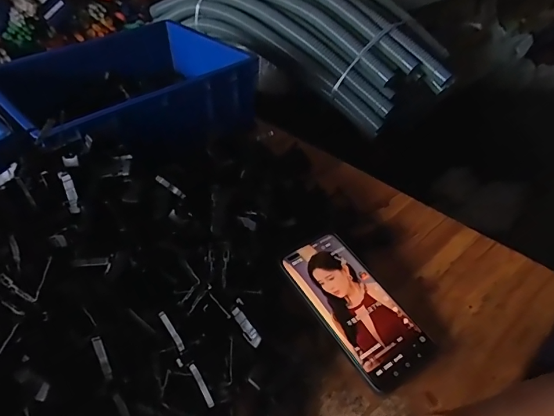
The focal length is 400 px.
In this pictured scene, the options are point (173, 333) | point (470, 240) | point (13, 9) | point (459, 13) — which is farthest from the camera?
point (13, 9)

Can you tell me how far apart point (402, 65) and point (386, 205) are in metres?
0.363

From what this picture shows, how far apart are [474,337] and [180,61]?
2.209 ft

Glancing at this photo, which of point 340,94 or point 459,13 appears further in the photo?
point 459,13

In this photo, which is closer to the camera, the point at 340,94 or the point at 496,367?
the point at 496,367

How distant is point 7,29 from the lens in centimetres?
148.6

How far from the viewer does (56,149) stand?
0.414 m

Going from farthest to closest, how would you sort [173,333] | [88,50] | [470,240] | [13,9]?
[13,9]
[88,50]
[470,240]
[173,333]

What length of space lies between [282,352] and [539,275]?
11.83 inches

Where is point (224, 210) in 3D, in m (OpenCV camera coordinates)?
(-0.054, 0.002, 0.415)

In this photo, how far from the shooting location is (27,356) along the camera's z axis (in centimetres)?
30.4

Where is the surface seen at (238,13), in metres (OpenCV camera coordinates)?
(-0.083, -0.425, 0.880)

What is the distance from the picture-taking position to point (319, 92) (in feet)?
2.778

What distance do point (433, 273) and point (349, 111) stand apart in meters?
0.446

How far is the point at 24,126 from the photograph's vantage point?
476 mm

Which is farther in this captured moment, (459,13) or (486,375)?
(459,13)

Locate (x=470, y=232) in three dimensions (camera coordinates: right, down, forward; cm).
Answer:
(23.9, 3.0, 50.0)

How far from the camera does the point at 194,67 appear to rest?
76.0cm

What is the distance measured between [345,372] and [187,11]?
886 millimetres

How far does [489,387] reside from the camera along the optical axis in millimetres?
363

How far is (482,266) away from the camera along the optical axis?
0.463 m

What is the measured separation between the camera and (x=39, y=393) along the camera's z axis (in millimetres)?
276

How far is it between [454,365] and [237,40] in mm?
784
